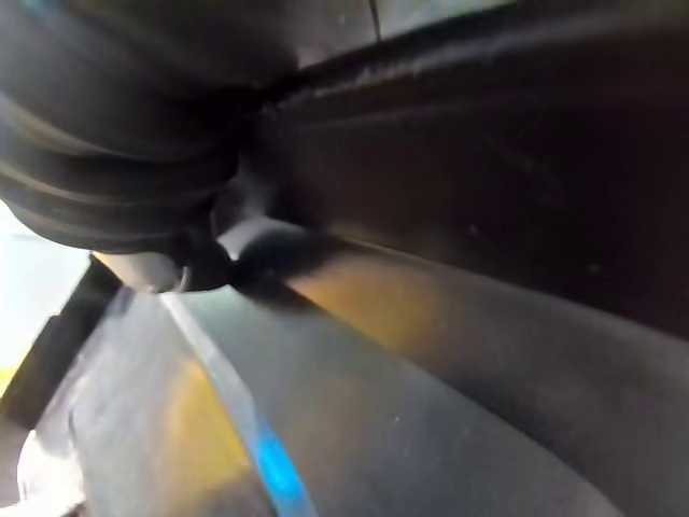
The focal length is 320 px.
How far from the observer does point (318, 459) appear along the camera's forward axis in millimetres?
57

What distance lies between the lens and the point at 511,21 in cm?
4.2

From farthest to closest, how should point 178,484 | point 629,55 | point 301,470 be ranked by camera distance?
1. point 178,484
2. point 301,470
3. point 629,55

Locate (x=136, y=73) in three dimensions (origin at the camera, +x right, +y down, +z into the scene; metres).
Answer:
(-0.025, -0.025, 0.041)

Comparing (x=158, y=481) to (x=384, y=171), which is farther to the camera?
(x=158, y=481)

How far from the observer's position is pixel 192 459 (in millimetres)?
78

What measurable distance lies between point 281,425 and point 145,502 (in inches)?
2.30

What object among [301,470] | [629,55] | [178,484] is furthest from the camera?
[178,484]

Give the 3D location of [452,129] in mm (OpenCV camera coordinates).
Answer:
(16, -20, 46)

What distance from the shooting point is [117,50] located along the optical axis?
37 mm

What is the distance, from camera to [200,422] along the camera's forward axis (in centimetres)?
8.2

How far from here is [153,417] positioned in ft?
0.311

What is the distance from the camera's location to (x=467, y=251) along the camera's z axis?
57 mm

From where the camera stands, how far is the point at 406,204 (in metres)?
0.062

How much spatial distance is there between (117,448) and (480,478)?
111 mm

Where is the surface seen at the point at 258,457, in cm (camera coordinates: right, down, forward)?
(-1.5, 3.6, 6.4)

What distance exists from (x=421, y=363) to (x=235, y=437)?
0.045 metres

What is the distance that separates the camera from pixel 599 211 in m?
0.038

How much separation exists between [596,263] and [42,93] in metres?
0.070

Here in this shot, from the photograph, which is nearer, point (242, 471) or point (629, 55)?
point (629, 55)

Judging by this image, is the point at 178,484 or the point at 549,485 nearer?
the point at 549,485
